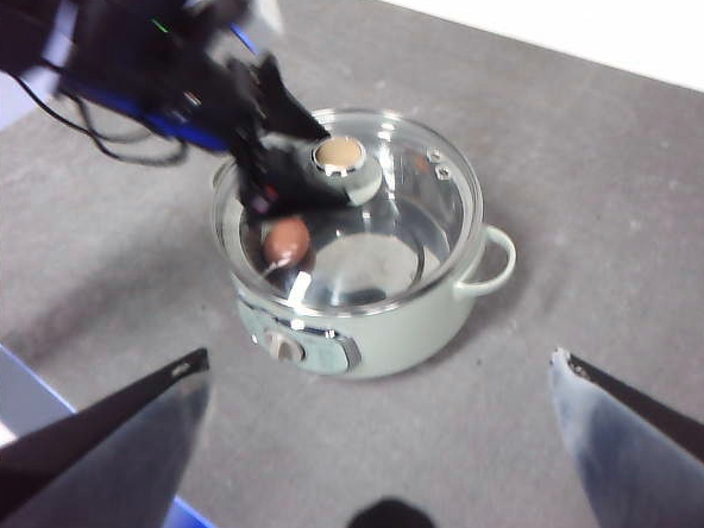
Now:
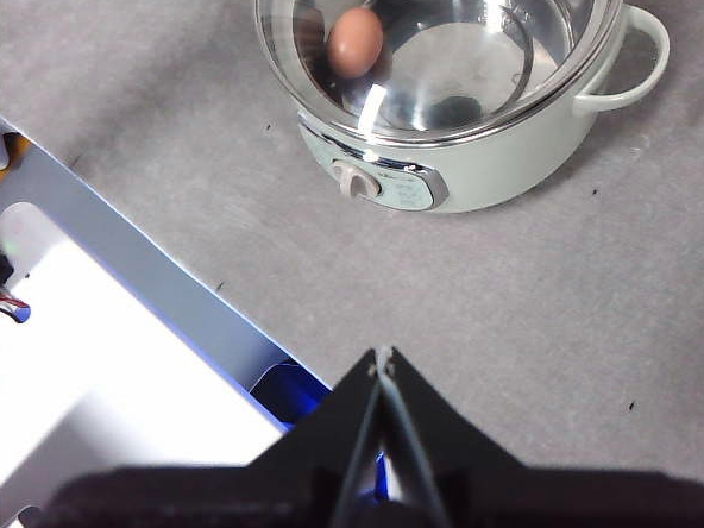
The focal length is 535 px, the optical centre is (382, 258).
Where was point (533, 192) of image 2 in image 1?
[431, 362]
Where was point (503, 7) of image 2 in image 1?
[400, 224]
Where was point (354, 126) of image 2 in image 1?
[285, 299]
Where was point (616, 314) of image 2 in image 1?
[504, 467]
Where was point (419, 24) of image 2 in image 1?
[337, 232]
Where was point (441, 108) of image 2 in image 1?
[355, 293]
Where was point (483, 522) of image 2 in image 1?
on the gripper
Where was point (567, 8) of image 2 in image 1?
[446, 226]
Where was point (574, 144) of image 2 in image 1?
[458, 322]
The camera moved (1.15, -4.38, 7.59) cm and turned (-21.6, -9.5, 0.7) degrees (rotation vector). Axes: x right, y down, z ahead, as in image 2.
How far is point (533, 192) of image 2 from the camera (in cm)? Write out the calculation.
Match in image 1: (431, 362)
Lens distortion: small
With the camera's turn undone = (431, 362) rotated by (21.6, 9.5, -0.7) degrees = (524, 156)
Shift in y = 156 - 192 = -36 px
Pixels from centre = 156 - 258 = -102 px
Depth = (focal length * move down - pixels from centre * move ahead) / shift = (535 * (-4.38) - (-102) * 7.59) / (-36) = (-2343.3 - (-774.18)) / (-36) = -1569.12 / (-36) = 43.6 cm
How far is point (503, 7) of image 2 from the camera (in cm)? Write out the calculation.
Match in image 1: (400, 224)
Lens distortion: small
With the camera's turn undone = (400, 224) rotated by (21.6, 9.5, -0.7) degrees = (496, 1)
Shift in x = 496 - 503 = -7 px, too small to triangulate
Depth ~ 44.8 cm
